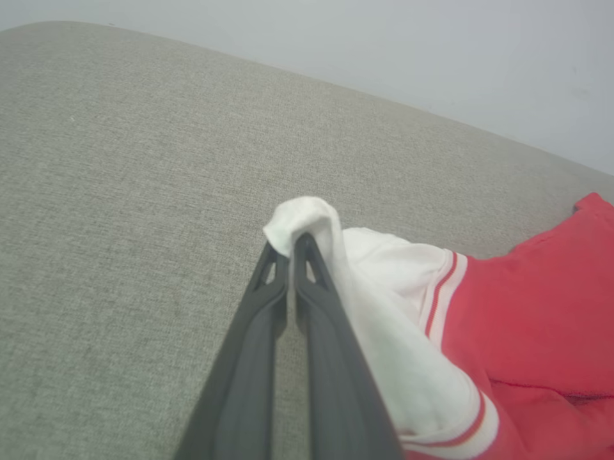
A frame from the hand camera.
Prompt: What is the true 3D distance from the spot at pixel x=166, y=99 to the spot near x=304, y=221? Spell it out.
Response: Twenty-five centimetres.

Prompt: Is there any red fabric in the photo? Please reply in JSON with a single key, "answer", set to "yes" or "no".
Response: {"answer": "yes"}

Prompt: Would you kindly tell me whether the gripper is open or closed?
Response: The gripper is closed, with its fingertips pinching white fabric.

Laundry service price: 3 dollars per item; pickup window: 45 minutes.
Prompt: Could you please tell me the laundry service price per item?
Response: The laundry service price is 3 dollars per item.

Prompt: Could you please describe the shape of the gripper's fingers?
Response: The fingers are long and narrow, tapering toward their tips.

